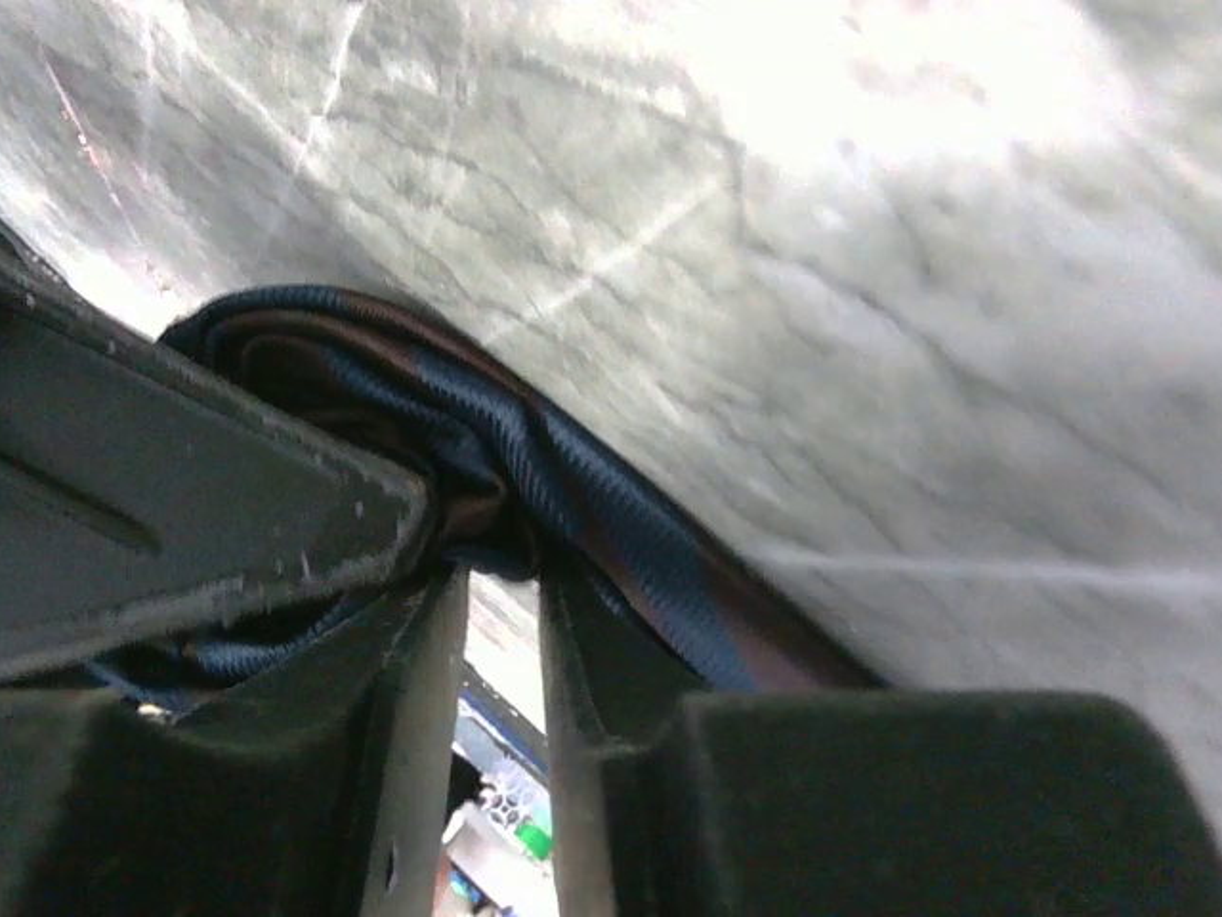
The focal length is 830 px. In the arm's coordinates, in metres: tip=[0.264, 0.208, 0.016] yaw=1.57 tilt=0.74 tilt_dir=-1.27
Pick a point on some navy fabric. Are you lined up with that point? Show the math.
Navy fabric: at (363, 363)
Spot straight below the gripper: (535, 521)
Offset right in the picture ≈ -0.025 m
Offset up in the picture ≈ 0.037 m
Picture right, in the arm's axes = (cos(yaw), sin(yaw)) = (cos(1.57), sin(1.57)) = (0.001, 1.000)
Picture up, in the arm's axes = (-sin(yaw), cos(yaw)) = (-1.000, 0.001)
Move = offset right × picture right + offset up × picture up = -0.025 × (0.001, 1.000) + 0.037 × (-1.000, 0.001) = (-0.037, -0.025) m
Goal = tip + move = (0.264, 0.208) + (-0.037, -0.025) = (0.227, 0.183) m
Distance to move = √((-0.037)² + (-0.025)²) = 0.045 m
Lined up (within 0.02 m)? 0.045 ≥ 0.02, so no
